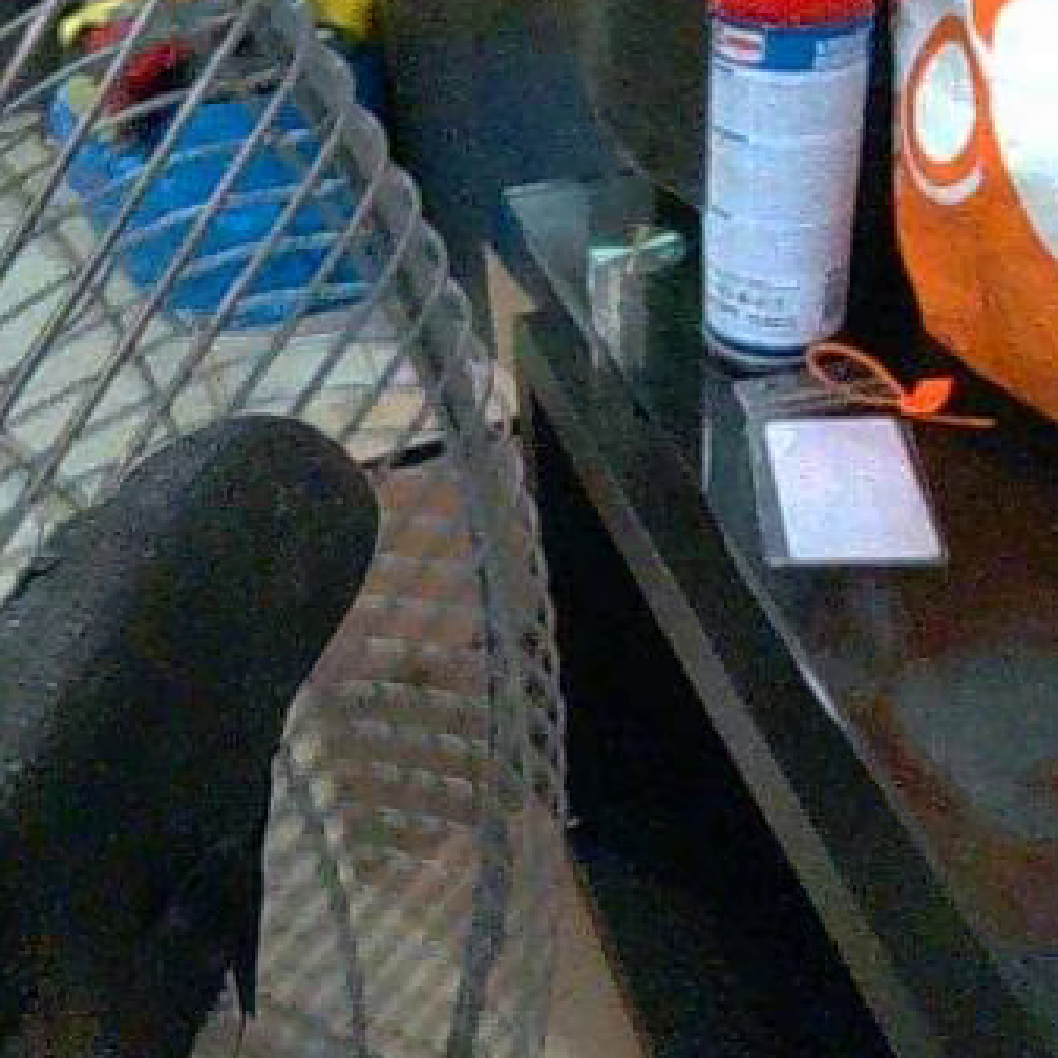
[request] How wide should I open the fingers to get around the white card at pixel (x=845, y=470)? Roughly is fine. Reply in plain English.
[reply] The real-world width of the white card at pixel (x=845, y=470) is close to 5 centimetres.
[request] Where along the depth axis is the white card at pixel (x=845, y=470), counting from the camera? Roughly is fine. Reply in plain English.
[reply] The white card at pixel (x=845, y=470) sits 46 centimetres from the camera.
